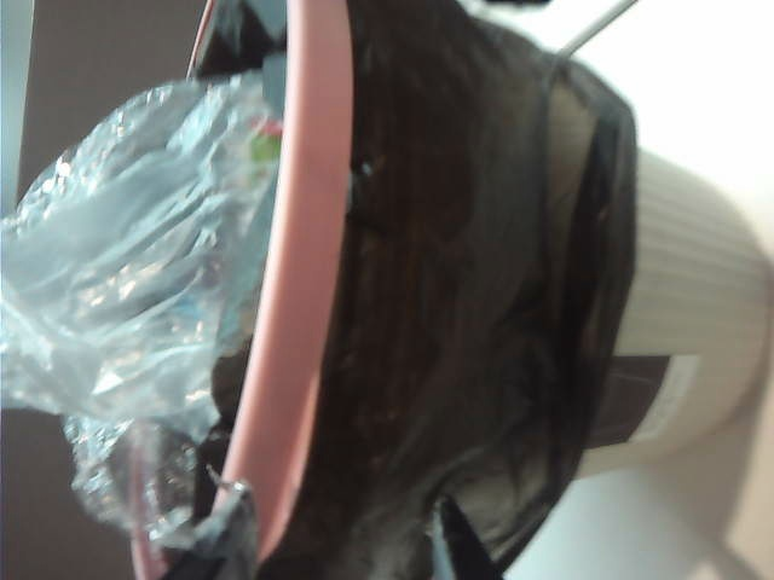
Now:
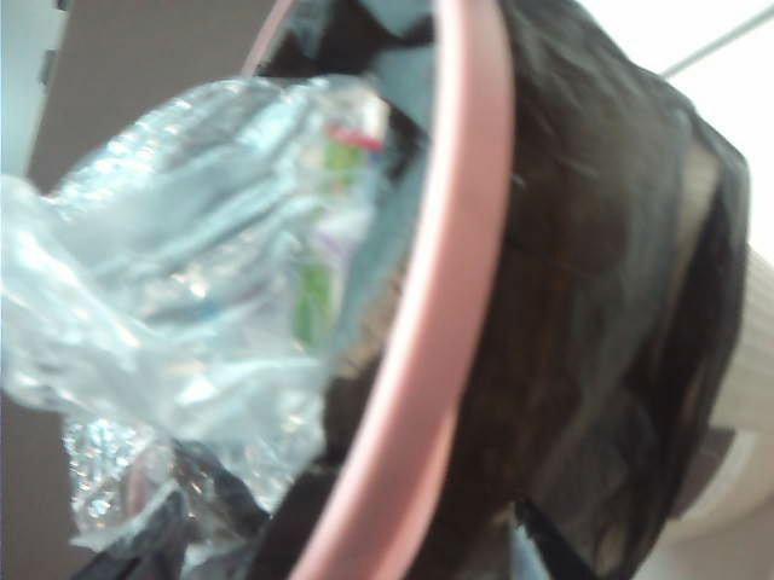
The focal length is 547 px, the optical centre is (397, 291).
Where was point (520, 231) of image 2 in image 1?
[370, 212]
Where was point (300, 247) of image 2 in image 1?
[216, 239]
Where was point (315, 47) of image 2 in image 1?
[238, 44]
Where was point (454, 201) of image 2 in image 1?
[294, 195]
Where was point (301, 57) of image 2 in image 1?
[230, 53]
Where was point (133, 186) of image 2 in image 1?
[78, 199]
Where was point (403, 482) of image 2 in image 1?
[278, 438]
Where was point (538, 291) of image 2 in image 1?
[391, 264]
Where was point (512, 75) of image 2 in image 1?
[354, 71]
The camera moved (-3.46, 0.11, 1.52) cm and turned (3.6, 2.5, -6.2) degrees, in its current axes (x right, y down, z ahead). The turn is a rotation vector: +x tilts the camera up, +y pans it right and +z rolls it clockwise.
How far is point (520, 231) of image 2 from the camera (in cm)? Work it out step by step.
Same point in image 1: (370, 212)
Lens distortion: small
Corrected for the turn = (370, 212) rotated by (-3.6, -2.5, 6.2) degrees = (353, 243)
Shift in x = 353 - 520 = -167 px
Pixels from centre = 353 - 397 = -44 px
Depth = (focal length * move right - pixels from centre * move ahead) / shift = (547 * (-3.46) - (-44) * 1.52) / (-167) = (-1892.62 - (-66.88)) / (-167) = -1825.74 / (-167) = 10.9 cm
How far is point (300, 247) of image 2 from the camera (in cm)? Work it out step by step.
Same point in image 1: (216, 239)
Lens distortion: small
Corrected for the turn = (216, 239) rotated by (-3.6, -2.5, 6.2) degrees = (195, 252)
Shift in x = 195 - 300 = -105 px
Pixels from centre = 195 - 397 = -202 px
Depth = (focal length * move right - pixels from centre * move ahead) / shift = (547 * (-3.46) - (-202) * 1.52) / (-105) = (-1892.62 - (-307.04)) / (-105) = -1585.58 / (-105) = 15.1 cm
